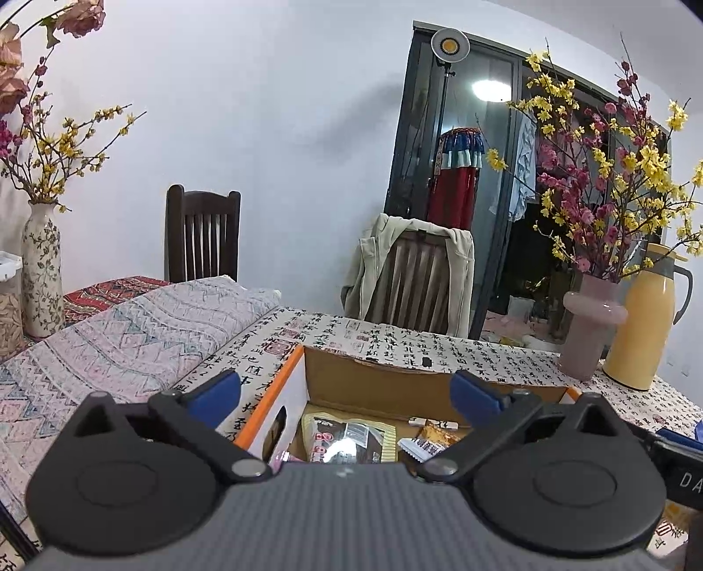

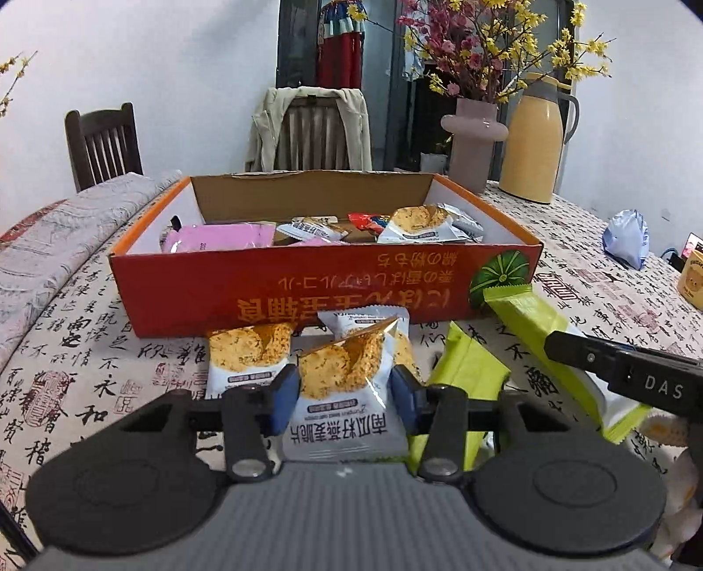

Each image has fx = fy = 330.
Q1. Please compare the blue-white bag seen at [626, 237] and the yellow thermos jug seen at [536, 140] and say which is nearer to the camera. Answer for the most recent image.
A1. The blue-white bag.

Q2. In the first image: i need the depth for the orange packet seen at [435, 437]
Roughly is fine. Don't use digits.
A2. Thirty centimetres.

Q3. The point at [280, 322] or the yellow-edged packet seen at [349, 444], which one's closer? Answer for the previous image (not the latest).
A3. The yellow-edged packet seen at [349, 444].

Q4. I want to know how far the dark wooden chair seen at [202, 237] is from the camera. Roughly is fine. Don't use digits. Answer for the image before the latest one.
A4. Ninety-seven centimetres.

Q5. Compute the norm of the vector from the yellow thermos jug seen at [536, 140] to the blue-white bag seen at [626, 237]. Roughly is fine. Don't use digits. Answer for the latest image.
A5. Thirty-two centimetres.

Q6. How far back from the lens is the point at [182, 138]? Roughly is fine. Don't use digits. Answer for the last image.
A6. One hundred fifty-two centimetres.

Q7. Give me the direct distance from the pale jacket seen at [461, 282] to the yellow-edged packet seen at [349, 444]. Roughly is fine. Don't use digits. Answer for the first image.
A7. One hundred seventeen centimetres.

